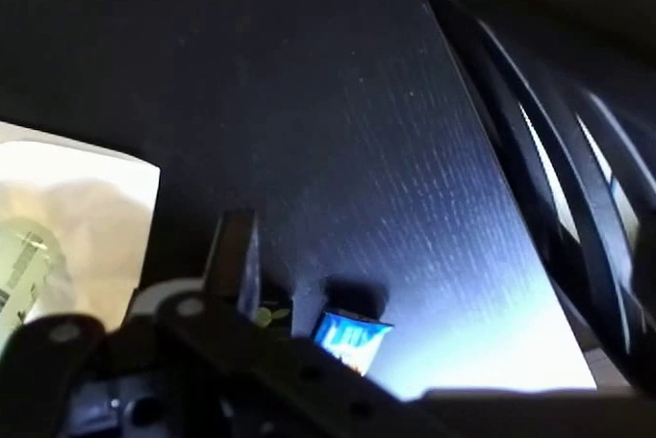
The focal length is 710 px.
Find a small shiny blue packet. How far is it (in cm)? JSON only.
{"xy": [348, 336], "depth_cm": 48.8}
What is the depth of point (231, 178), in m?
0.441
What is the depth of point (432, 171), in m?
0.435
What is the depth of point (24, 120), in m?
0.425
